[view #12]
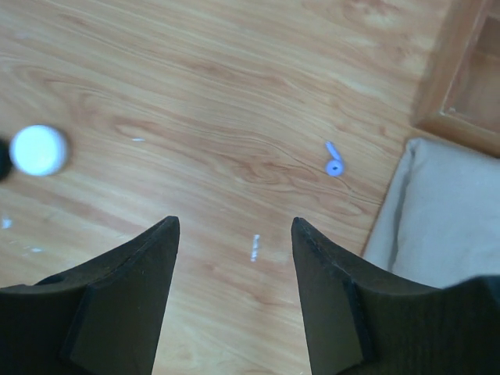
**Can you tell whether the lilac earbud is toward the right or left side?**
right

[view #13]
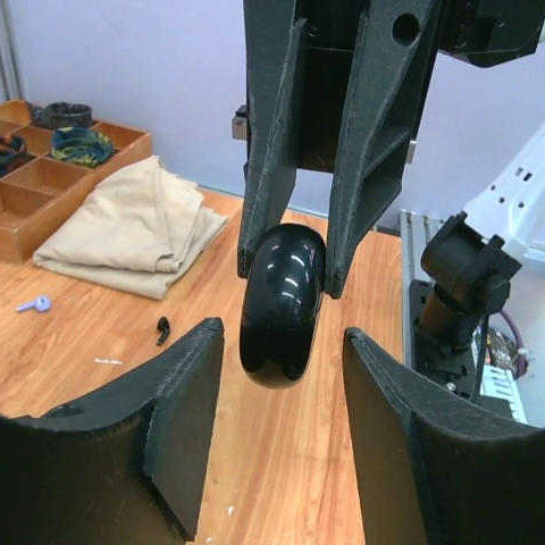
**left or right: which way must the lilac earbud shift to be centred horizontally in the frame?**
right

